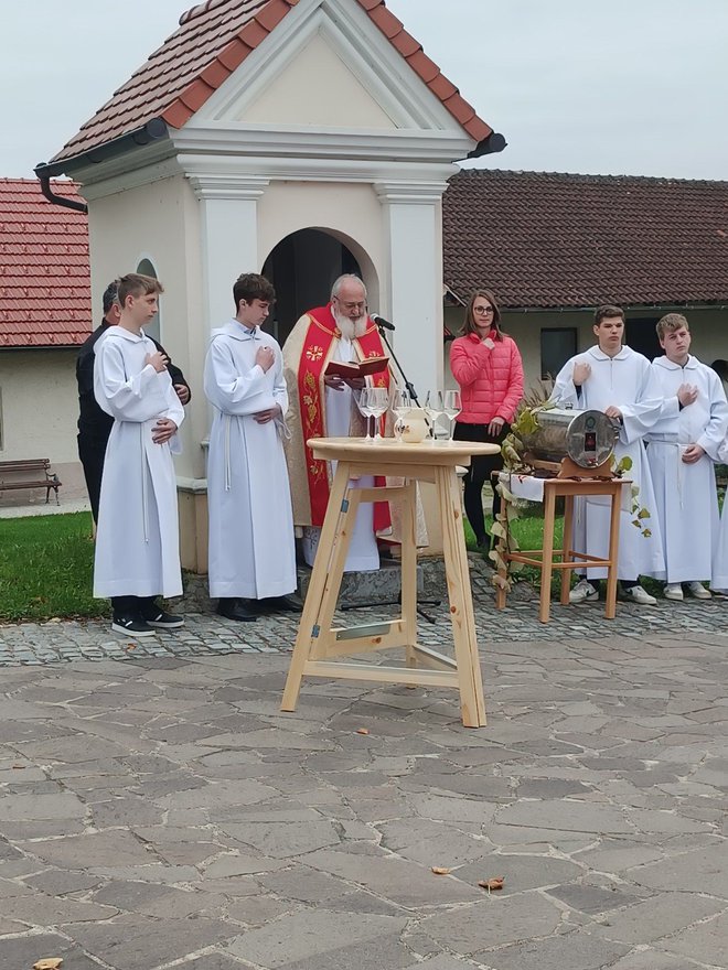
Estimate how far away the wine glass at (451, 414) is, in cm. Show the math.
Opposite edges: (449, 390), (451, 438)
Actual span ≈ 24.4 cm
Span in the image = √((451 - 449)² + (438 - 390)²) = 48 px
Focal length ≈ 1430 px
Distance = focal length × actual span / span in the image = 1430 × 24.4 / 48 = 726.9 cm
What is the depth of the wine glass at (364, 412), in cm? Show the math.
Opposite edges: (362, 387), (368, 437)
Actual span ≈ 25.1 cm
Span in the image = √((368 - 362)² + (437 - 387)²) = 50 px
Distance = focal length × actual span / span in the image = 1430 × 25.1 / 50 = 717.9 cm
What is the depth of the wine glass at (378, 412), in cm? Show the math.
Opposite edges: (373, 387), (375, 437)
Actual span ≈ 24.6 cm
Span in the image = √((375 - 373)² + (437 - 387)²) = 50 px
Distance = focal length × actual span / span in the image = 1430 × 24.6 / 50 = 703.6 cm
